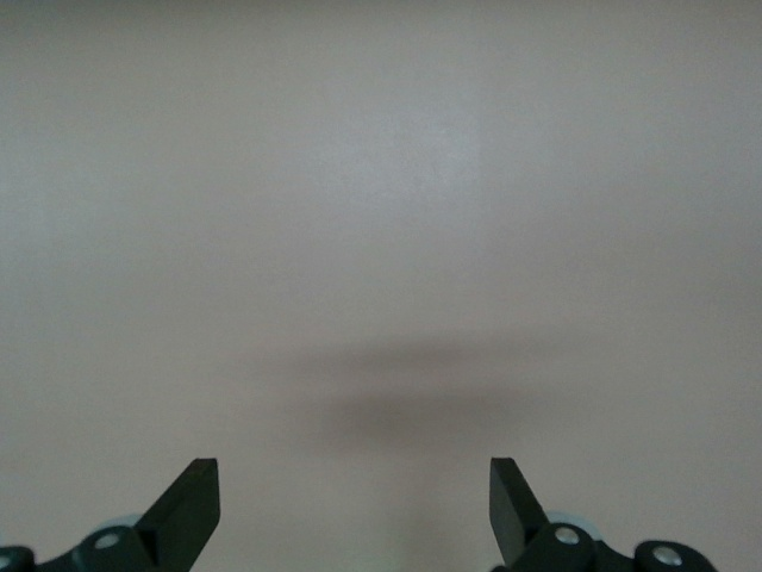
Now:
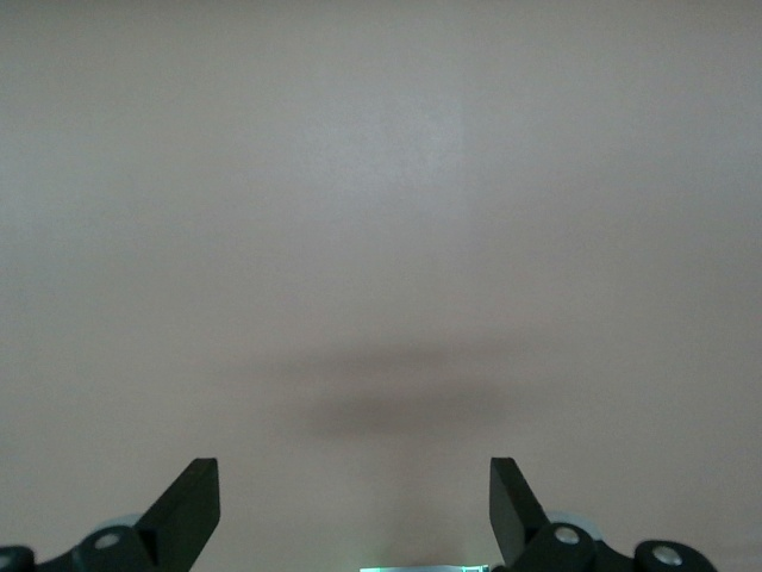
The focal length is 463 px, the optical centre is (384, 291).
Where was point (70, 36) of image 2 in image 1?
[89, 56]
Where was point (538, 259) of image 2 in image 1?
[558, 279]
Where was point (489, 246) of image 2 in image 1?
[507, 265]
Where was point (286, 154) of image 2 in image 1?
[299, 171]
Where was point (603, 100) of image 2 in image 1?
[626, 115]
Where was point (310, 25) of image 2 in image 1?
[324, 41]
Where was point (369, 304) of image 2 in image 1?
[382, 324]
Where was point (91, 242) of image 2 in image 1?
[106, 259]
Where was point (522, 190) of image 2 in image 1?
[541, 208]
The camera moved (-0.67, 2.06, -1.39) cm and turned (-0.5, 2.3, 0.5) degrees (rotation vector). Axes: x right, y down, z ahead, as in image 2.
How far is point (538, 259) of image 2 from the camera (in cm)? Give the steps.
Same point in image 1: (558, 279)
Lens distortion: small
With the camera's turn undone = (558, 279) rotated by (0.5, -2.3, -0.5) degrees = (537, 274)
Disparity in y = 274 - 259 = 15 px
Pixels from centre = 274 - 291 = -17 px
Depth = (focal length × move down - pixels from centre × move ahead) / disparity = (463 × 2.06 - (-17) × (-1.39)) / 15 = (953.78 - 23.63) / 15 = 930.15 / 15 = 62.0 cm
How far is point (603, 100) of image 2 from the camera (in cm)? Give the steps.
Same point in image 1: (626, 115)
Lens distortion: small
With the camera's turn undone = (626, 115) rotated by (0.5, -2.3, -0.5) degrees = (602, 112)
Disparity in y = 112 - 100 = 12 px
Pixels from centre = 112 - 291 = -179 px
Depth = (focal length × move down - pixels from centre × move ahead) / disparity = (463 × 2.06 - (-179) × (-1.39)) / 12 = (953.78 - 248.81) / 12 = 704.97 / 12 = 58.7 cm
